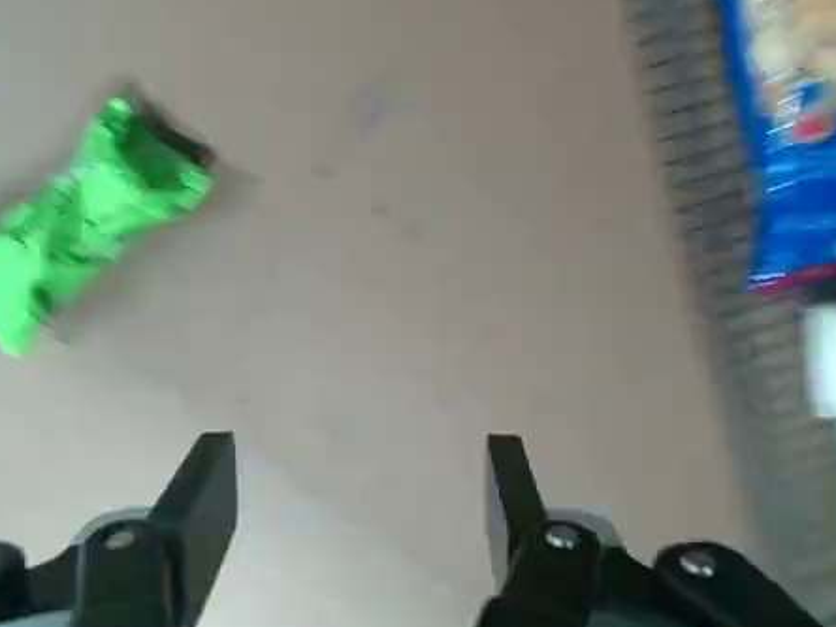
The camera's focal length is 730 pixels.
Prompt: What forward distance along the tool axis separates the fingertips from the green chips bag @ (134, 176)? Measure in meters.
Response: 0.179 m

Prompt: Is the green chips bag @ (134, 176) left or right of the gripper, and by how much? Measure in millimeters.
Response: 113 mm to the left

